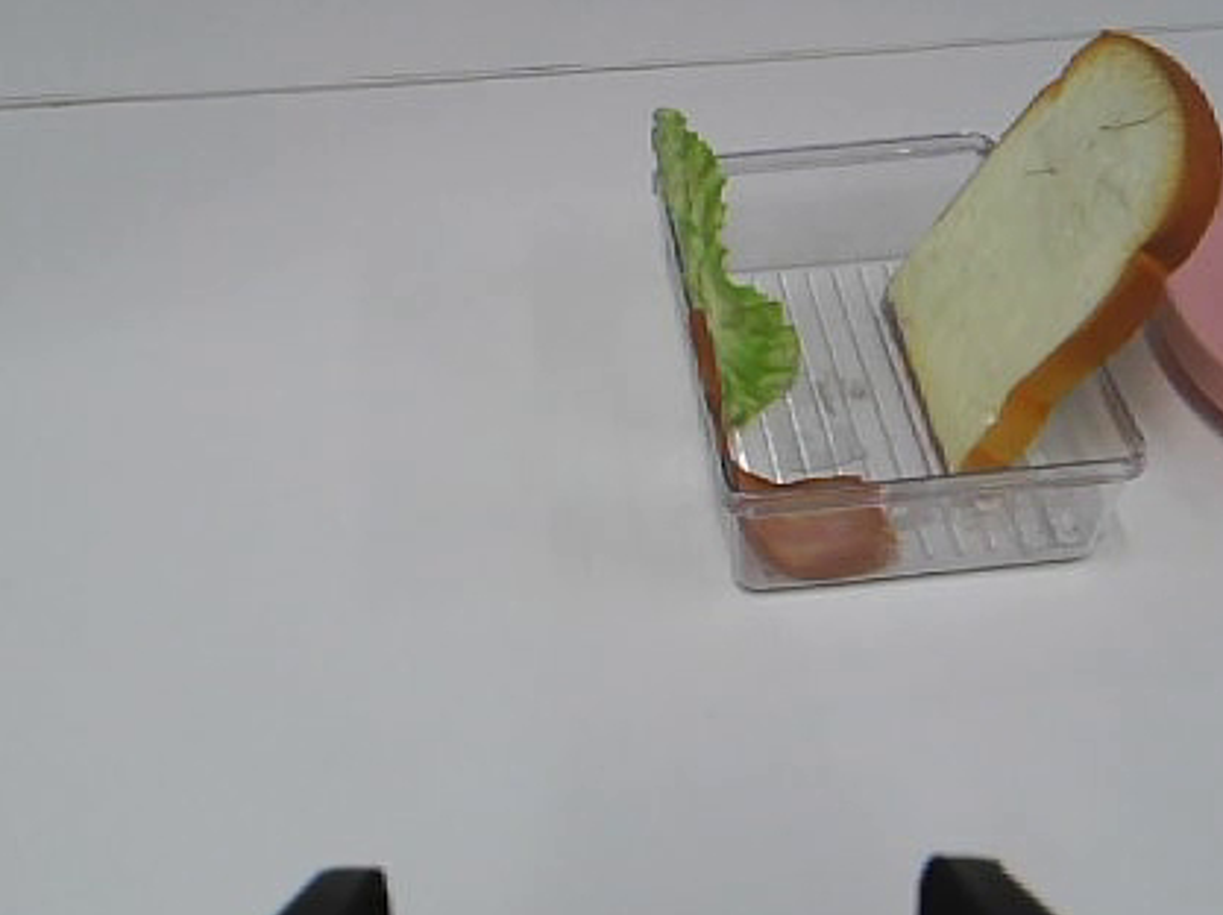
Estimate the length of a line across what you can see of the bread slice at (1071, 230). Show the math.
True size ≈ 13.5 cm
Endpoints: (927, 414), (1190, 80)
Size in pixels = √((1190 − 927)² + (414 − 80)²) = 425 px
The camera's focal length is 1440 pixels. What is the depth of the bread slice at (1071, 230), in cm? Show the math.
Distance from the camera = focal length × true size ÷ size in pixels = 1440 × 13.5 ÷ 425 = 45.7 cm
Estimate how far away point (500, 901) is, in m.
0.406
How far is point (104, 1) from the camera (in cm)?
75.7
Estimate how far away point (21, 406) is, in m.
0.548
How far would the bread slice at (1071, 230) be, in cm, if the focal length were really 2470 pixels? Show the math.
Distance from the camera = focal length × true size ÷ size in pixels = 2470 × 13.5 ÷ 425 = 78.5 cm
